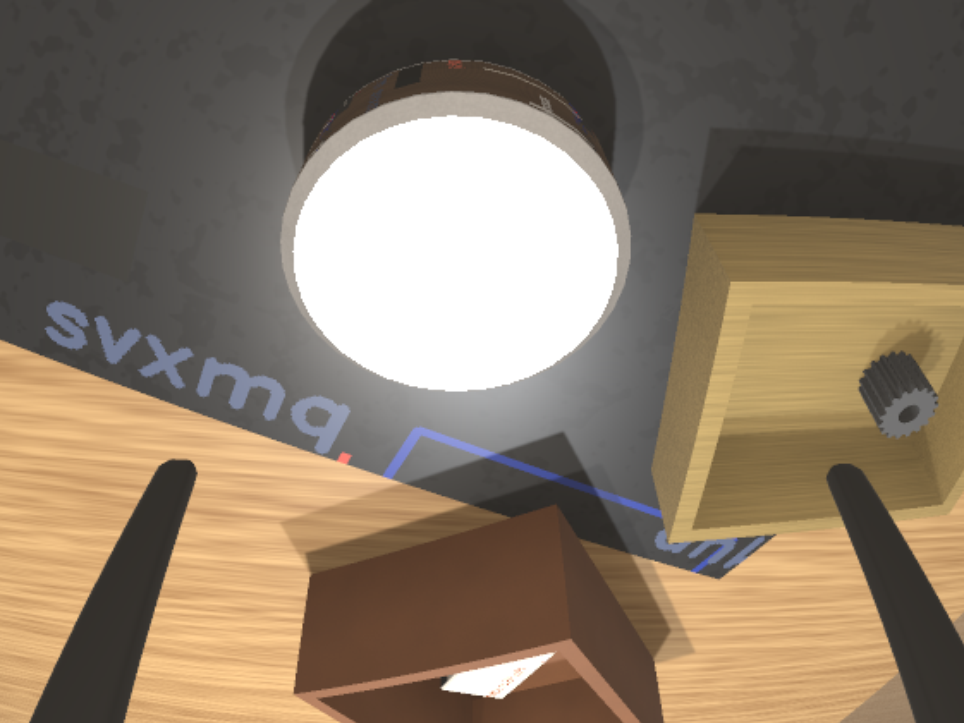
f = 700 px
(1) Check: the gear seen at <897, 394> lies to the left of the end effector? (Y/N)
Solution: N
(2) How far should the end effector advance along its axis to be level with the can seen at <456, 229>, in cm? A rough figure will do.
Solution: 7
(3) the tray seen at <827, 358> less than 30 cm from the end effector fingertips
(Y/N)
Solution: Y
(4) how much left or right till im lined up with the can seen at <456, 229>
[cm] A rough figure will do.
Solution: left 1
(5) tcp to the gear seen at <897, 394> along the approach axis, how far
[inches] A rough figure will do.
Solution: 3
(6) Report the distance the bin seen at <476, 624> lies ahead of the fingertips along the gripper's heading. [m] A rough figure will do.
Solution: 0.06
